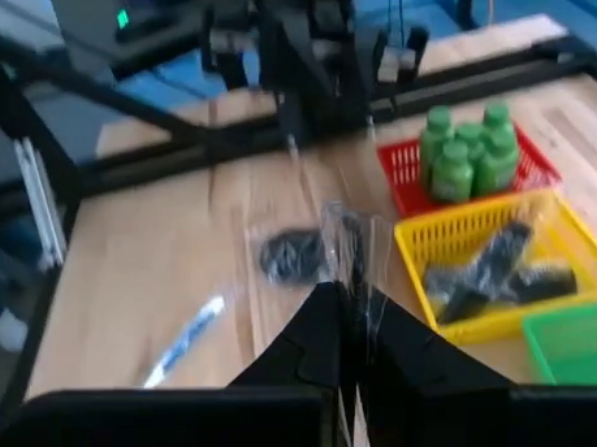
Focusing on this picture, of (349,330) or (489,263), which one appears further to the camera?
(489,263)

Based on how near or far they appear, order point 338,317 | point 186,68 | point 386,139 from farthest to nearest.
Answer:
point 186,68, point 386,139, point 338,317

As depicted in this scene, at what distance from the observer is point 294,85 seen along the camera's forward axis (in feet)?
1.001

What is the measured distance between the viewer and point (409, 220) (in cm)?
38.9

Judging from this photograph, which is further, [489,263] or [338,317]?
[489,263]

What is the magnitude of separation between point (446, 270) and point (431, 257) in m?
0.021

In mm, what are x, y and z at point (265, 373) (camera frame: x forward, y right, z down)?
(62, -5, 22)

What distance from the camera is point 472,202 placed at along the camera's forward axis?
386 mm

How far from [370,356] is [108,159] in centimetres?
62.5

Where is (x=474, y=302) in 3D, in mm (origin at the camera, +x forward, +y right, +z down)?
(367, 155, 70)

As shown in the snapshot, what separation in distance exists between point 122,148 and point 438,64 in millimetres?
508

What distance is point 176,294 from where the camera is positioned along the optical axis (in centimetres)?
45.7

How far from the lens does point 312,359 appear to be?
0.066 metres

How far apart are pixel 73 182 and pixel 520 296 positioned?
1.854 feet

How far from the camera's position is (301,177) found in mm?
544

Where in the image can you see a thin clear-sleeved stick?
[349, 256]

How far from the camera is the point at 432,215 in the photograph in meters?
0.384

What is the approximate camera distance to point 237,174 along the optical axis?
573mm
